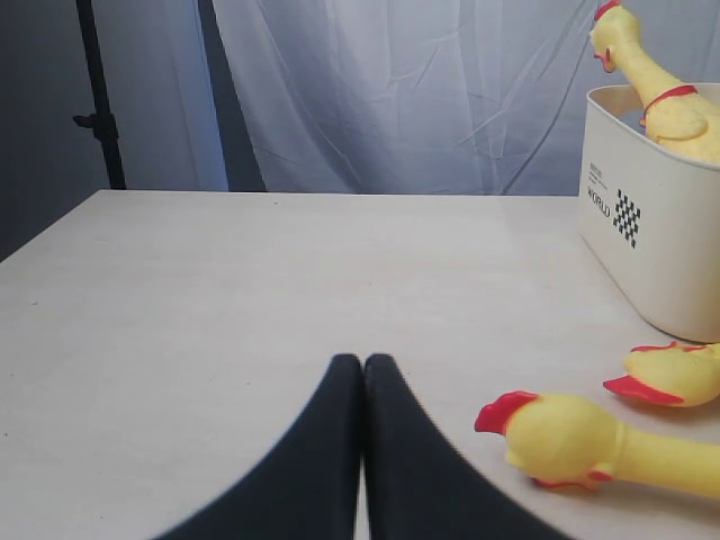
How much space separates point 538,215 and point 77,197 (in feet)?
2.721

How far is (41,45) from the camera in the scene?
90.0 centimetres

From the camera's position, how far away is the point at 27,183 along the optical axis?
3.423 feet

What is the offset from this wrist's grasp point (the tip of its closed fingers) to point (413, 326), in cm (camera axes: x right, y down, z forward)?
(4.3, 3.6, 33.8)

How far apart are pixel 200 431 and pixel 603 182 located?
0.388 meters

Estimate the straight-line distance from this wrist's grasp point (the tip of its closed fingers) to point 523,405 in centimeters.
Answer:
21.7

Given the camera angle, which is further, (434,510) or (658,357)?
(658,357)

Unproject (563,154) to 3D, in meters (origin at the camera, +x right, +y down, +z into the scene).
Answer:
(0.291, -0.129, 0.795)

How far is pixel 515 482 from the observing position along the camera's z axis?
0.325m

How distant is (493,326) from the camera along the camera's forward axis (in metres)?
0.454

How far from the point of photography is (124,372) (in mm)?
420

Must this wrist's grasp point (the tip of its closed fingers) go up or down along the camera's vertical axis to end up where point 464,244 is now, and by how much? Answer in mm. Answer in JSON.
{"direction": "up", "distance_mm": 32}

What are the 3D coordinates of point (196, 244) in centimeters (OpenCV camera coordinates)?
(-17.6, 0.0, 60.0)

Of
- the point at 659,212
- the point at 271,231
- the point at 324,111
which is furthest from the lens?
the point at 324,111

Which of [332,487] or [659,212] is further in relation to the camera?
[659,212]

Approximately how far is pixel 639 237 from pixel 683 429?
0.478 feet

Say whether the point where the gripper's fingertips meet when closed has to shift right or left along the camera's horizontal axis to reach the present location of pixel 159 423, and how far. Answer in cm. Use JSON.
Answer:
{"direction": "left", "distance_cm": 13.6}

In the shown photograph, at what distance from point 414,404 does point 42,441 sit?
359 millimetres

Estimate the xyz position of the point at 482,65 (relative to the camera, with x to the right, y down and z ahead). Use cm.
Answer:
(16.7, -24.3, 75.6)

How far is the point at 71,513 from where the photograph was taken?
31.6cm

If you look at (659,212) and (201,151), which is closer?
(659,212)

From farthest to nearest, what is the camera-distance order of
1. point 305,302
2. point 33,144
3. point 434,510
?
1. point 33,144
2. point 305,302
3. point 434,510

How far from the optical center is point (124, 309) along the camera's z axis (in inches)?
19.46

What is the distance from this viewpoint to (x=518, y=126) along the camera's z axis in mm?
787

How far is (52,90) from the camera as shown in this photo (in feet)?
3.073

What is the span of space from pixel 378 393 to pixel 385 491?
0.027 metres

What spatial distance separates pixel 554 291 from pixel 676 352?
14.0 cm
